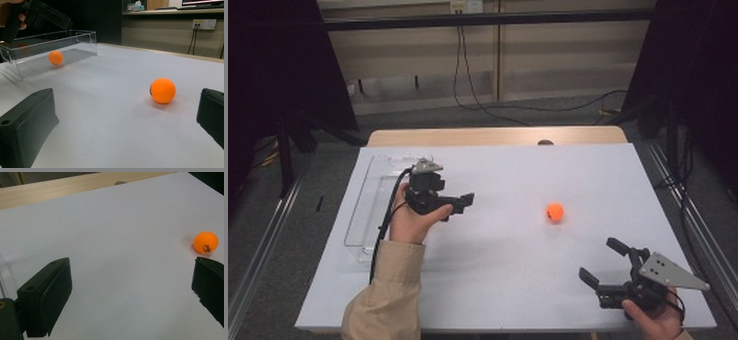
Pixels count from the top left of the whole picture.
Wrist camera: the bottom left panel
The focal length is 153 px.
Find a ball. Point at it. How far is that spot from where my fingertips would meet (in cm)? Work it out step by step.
Where the fingertips would meet: pixel (129, 266), depth ~ 11.4 cm
Ball: pixel (205, 242), depth ~ 26.3 cm
Ahead = object depth - fingertip depth = 26.3 - 11.4 = 14.9 cm
Right of the fingertips ~ 14.4 cm
Down from the fingertips ~ -3.0 cm
Straight-line distance = sqrt(ahead**2 + right**2 + down**2) = sqrt(14.9**2 + 14.4**2 + (-3.0)**2) = 20.9 cm
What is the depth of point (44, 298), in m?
0.07
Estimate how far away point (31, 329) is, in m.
0.07
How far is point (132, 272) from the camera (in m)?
0.24
